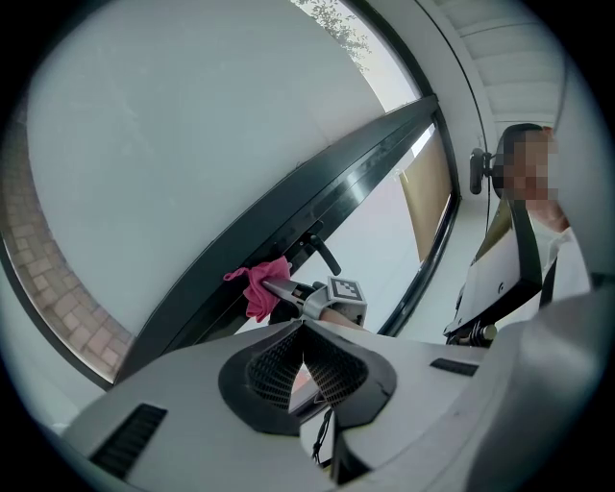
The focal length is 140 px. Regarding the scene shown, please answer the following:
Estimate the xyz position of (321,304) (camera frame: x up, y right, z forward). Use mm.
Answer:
(-101, 23, 225)

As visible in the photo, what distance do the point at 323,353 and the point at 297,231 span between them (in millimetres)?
242

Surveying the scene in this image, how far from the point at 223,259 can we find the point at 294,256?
145 millimetres

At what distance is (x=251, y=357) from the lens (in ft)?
0.174

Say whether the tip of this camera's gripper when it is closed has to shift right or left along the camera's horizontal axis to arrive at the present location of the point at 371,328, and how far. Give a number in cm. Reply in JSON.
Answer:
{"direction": "right", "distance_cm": 32.4}

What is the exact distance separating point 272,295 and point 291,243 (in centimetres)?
11.2

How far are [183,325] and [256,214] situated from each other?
0.282 m

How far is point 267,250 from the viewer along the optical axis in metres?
0.276

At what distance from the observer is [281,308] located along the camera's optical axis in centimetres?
26.4

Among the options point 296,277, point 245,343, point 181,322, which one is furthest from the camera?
point 296,277

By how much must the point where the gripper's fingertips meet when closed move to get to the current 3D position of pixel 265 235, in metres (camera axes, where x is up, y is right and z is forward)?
(0.065, -0.086, 0.157)

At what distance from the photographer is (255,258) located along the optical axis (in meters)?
0.268

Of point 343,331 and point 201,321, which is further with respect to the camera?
point 201,321

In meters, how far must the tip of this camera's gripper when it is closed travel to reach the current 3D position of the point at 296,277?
0.273

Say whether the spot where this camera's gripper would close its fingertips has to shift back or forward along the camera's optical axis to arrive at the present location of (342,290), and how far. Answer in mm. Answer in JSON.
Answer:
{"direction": "forward", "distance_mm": 141}

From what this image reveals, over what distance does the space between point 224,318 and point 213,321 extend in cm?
2.4

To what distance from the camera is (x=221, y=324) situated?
10.24 inches

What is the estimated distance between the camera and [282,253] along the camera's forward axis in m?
0.296

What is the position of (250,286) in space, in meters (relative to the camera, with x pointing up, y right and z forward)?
(-0.089, -0.113, 0.269)

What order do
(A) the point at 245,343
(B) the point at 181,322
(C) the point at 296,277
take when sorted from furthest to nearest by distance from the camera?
1. (C) the point at 296,277
2. (B) the point at 181,322
3. (A) the point at 245,343

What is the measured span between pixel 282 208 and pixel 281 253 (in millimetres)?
91

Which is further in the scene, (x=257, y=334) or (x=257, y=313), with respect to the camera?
(x=257, y=313)

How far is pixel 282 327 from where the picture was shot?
8.8 cm

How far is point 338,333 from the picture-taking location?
77 millimetres

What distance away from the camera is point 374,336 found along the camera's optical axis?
71mm

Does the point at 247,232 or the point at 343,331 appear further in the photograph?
the point at 247,232

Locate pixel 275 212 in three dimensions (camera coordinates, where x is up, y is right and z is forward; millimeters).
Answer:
(57, -62, 276)
